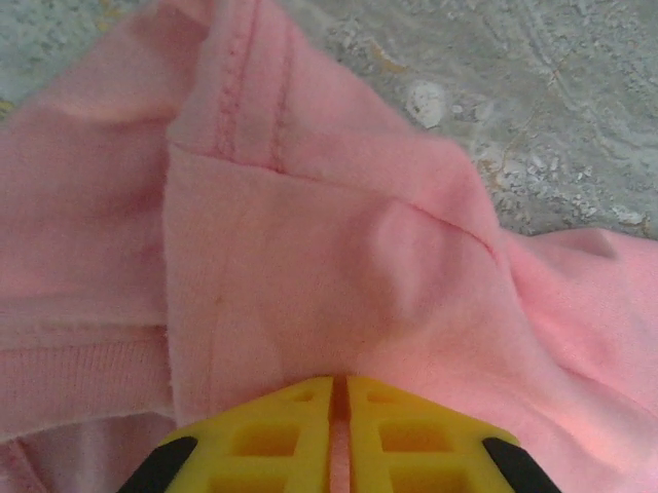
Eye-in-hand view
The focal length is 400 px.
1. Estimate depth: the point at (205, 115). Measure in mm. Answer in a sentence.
It's 71 mm away.
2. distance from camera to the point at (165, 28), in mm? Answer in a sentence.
That's 70 mm.
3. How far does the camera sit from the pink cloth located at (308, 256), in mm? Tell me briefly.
Roughly 84 mm.
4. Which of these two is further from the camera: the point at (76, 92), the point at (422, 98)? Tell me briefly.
The point at (422, 98).
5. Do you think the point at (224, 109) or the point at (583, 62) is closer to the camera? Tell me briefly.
Going with the point at (224, 109).
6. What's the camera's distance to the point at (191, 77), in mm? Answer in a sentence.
It's 71 mm away.
